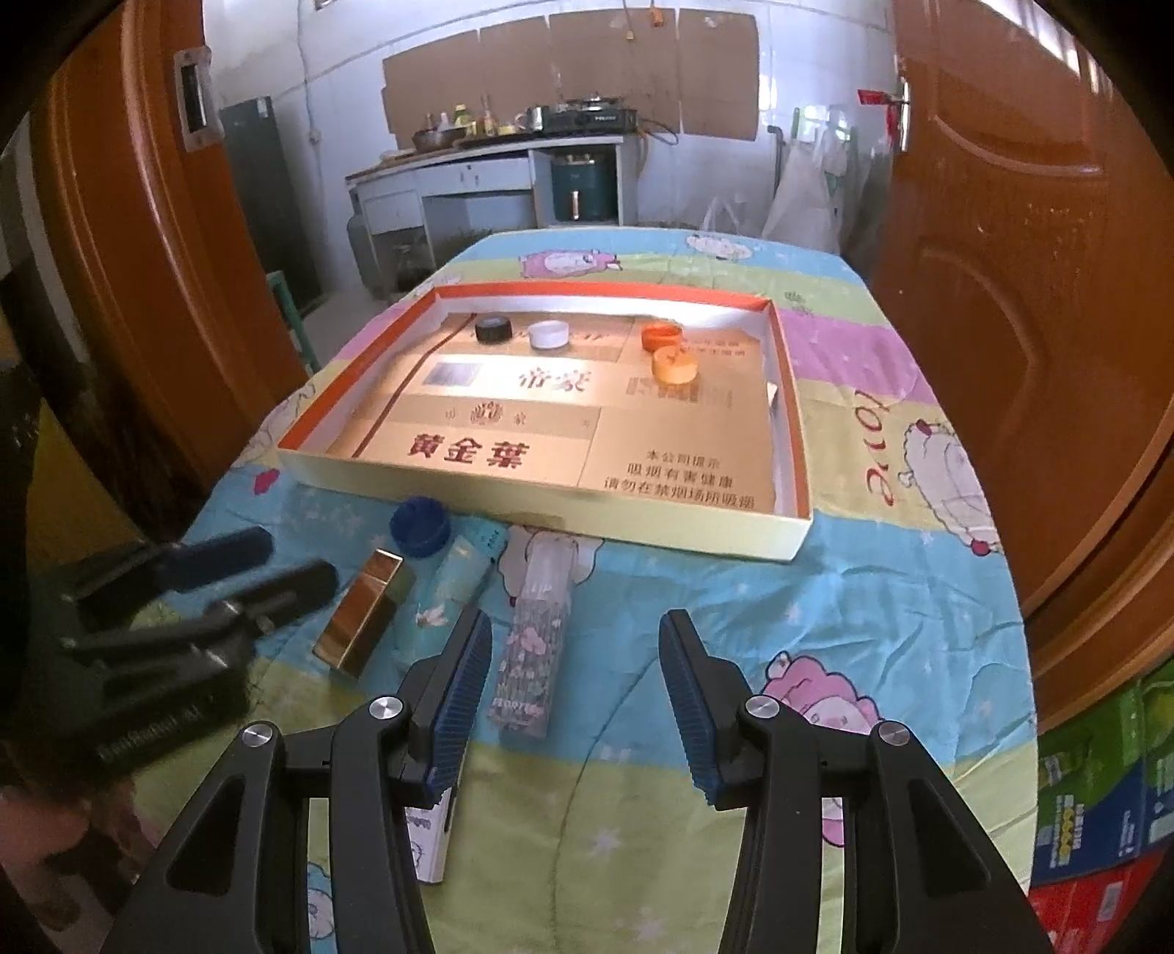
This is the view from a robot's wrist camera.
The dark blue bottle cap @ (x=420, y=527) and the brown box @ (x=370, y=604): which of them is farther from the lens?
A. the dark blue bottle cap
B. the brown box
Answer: A
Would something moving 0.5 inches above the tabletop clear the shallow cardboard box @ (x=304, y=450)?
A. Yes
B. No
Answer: B
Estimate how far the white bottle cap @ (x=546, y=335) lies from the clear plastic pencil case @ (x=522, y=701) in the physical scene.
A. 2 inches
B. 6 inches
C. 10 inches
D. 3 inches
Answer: C
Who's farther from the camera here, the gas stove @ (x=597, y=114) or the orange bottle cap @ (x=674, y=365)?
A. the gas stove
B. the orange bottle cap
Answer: A
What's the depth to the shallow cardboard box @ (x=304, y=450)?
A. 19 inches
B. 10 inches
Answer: B
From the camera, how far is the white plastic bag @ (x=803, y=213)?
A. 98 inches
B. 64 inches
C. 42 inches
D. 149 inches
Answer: C
